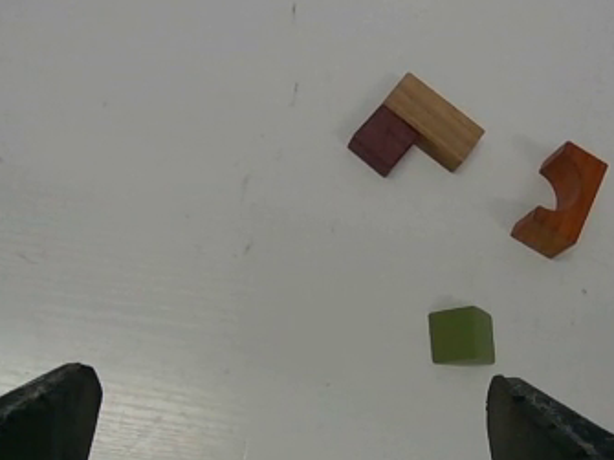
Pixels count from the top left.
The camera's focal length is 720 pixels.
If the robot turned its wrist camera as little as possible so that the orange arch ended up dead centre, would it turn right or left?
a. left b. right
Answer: b. right
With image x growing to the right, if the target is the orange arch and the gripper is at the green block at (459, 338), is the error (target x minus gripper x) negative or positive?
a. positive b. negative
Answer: a. positive
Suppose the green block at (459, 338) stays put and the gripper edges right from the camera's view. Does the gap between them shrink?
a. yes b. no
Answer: a. yes
